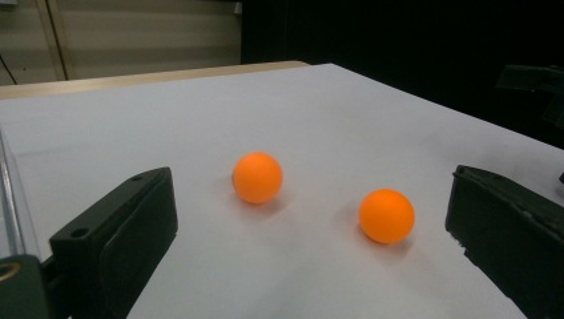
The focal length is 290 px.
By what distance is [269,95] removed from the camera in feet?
1.44

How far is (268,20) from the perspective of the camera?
1.33 meters

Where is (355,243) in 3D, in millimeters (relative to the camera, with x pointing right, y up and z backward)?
(55, -63, -215)

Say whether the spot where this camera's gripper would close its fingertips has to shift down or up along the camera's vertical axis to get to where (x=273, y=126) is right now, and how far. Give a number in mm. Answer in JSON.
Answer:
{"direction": "up", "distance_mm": 48}

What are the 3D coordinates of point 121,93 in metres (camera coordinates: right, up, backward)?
(-0.200, 0.082, -0.357)

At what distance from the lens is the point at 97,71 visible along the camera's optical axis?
1321mm

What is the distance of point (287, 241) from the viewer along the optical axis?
0.681 feet

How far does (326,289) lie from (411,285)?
0.199ft

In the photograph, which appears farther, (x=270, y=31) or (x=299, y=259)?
(x=270, y=31)

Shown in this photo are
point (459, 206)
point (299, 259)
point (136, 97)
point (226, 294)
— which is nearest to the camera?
point (459, 206)

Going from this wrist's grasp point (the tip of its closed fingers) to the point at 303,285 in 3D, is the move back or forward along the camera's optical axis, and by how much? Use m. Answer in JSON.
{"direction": "forward", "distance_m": 0.066}

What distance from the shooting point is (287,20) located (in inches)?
50.26

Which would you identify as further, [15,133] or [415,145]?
[415,145]

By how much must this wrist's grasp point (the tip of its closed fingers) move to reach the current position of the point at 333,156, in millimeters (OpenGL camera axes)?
(47, 11, -205)

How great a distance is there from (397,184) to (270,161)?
0.475 ft

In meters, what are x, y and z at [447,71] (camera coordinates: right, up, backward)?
(0.481, 0.258, -0.834)

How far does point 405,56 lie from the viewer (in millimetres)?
921

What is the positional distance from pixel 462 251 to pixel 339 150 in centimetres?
15.4

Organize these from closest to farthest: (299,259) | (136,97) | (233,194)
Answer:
(299,259), (233,194), (136,97)

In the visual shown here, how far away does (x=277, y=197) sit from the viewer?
24.6 cm

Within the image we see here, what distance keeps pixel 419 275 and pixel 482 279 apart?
4.8 centimetres

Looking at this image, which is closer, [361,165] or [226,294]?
[226,294]

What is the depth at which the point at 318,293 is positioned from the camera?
0.18m

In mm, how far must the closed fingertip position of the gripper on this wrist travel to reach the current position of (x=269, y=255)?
101

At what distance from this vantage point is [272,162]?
221mm

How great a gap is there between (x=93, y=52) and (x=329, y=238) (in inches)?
58.10

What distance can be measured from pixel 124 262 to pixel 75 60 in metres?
1.53
